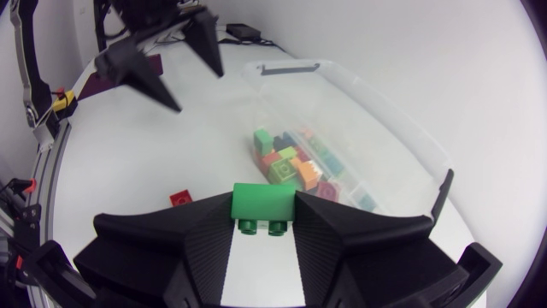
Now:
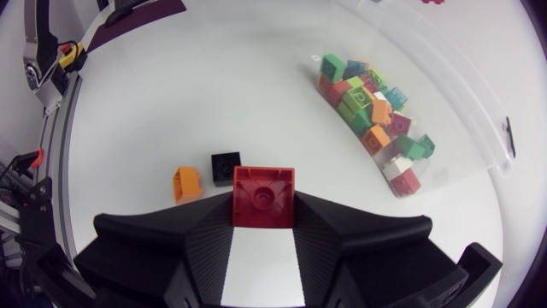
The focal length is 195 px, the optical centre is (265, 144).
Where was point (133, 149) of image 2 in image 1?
[103, 199]
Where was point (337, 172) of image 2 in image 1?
[257, 235]
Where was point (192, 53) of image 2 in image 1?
[156, 121]
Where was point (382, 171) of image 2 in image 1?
hidden
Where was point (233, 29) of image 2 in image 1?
[195, 98]
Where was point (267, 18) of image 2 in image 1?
[227, 86]
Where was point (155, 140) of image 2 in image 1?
[118, 195]
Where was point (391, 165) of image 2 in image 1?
hidden
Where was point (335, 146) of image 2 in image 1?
hidden
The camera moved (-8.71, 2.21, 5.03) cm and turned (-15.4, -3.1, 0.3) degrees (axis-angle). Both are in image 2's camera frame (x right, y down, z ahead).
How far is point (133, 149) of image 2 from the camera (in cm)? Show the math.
In image 1: (103, 199)
Lens distortion: too large to triangulate
Depth by eye ≈ 22.3 cm
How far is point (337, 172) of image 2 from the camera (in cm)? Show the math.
In image 1: (257, 235)
Lens distortion: too large to triangulate
Depth by eye ≈ 23.5 cm
